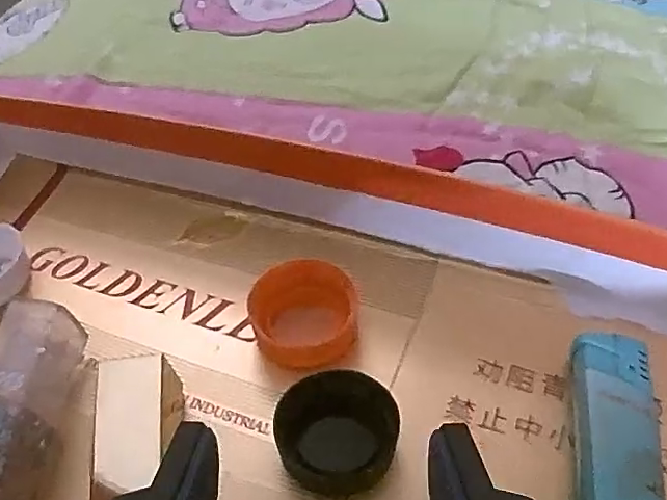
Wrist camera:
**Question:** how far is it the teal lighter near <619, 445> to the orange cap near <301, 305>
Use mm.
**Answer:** 94 millimeters

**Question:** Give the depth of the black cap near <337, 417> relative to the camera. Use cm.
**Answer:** Its depth is about 15.5 centimeters.

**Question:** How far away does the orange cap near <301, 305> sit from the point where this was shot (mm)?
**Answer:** The depth is 182 millimeters.

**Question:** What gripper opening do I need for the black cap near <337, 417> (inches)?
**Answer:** Roughly 1.2 inches.

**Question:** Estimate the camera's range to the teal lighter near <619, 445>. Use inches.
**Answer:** About 5.5 inches from the camera.

